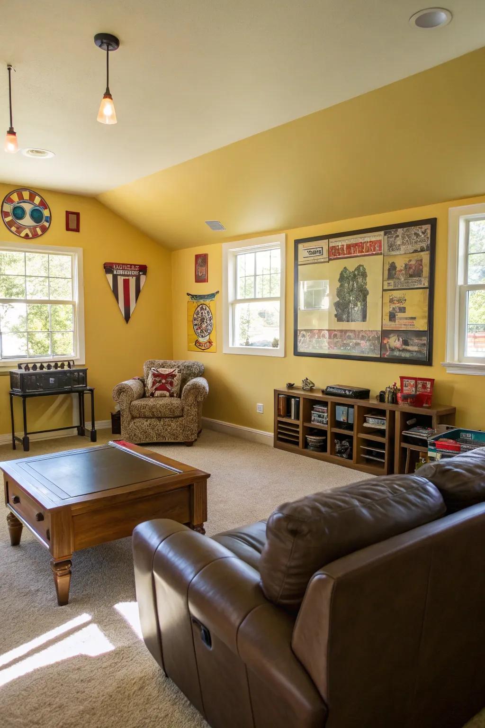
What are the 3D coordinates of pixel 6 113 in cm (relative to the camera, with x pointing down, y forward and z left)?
(-175, 351, 164)

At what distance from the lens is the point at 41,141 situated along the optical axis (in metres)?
4.06

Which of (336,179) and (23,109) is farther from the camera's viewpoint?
(336,179)

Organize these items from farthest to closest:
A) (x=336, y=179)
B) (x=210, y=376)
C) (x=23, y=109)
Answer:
(x=210, y=376) > (x=336, y=179) > (x=23, y=109)

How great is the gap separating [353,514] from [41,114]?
3544 millimetres

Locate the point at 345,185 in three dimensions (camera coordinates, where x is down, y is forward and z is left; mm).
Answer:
(-1459, 4109, -841)

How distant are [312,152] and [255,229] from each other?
1520mm

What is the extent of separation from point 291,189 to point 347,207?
0.51m

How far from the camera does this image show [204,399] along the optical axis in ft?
18.0

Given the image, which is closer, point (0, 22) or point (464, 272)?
point (0, 22)

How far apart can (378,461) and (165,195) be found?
11.2 feet

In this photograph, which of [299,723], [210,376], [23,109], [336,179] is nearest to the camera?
[299,723]

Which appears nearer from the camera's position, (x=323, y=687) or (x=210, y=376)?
(x=323, y=687)

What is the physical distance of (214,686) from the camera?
142cm

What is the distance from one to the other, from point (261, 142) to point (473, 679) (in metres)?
3.69

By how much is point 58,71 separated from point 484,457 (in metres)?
3.01

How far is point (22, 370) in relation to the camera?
5215mm

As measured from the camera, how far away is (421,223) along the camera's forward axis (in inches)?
157

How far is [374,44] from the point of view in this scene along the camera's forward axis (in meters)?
2.58

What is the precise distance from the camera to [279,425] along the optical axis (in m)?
5.09

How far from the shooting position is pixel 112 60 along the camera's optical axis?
9.13ft

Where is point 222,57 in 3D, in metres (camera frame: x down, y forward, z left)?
(-1.66, 2.72, 0.11)

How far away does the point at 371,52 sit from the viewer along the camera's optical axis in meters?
2.65
